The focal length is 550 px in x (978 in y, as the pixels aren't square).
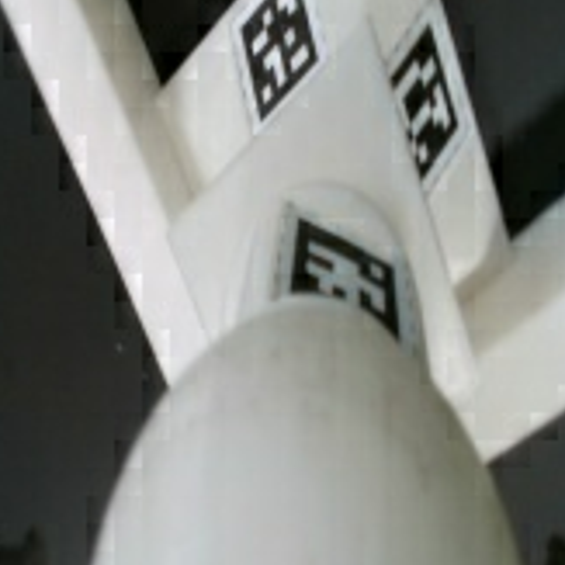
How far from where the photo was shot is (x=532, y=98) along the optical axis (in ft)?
0.577

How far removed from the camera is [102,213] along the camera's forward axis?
16.8 centimetres

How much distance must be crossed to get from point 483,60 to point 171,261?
10.4cm

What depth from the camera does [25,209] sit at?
0.207 metres

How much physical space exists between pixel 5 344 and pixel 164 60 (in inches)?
3.96

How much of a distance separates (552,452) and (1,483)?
0.228 meters

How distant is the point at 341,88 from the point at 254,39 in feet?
0.182

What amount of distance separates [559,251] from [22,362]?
0.657ft

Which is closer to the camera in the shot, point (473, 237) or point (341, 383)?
point (341, 383)

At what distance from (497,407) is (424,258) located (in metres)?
0.058

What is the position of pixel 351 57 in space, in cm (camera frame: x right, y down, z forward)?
(1.5, -2.7, 11.8)

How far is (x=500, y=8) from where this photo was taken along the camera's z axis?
0.171m

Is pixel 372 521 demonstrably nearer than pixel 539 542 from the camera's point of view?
Yes

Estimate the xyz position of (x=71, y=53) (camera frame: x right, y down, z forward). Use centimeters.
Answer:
(-6.2, -3.8, 15.9)

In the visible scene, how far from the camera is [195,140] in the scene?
7.02 inches

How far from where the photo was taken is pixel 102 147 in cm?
16.4

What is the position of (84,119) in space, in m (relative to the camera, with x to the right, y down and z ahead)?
(-0.059, -0.028, 0.163)

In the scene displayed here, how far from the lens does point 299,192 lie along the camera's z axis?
0.117 meters

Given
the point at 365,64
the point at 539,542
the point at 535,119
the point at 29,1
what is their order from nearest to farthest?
1. the point at 365,64
2. the point at 29,1
3. the point at 535,119
4. the point at 539,542

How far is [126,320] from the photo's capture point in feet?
0.700

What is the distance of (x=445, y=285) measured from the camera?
0.128 meters

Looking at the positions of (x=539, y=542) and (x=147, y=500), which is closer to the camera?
(x=147, y=500)

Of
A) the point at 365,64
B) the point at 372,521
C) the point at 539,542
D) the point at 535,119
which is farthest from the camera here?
the point at 539,542
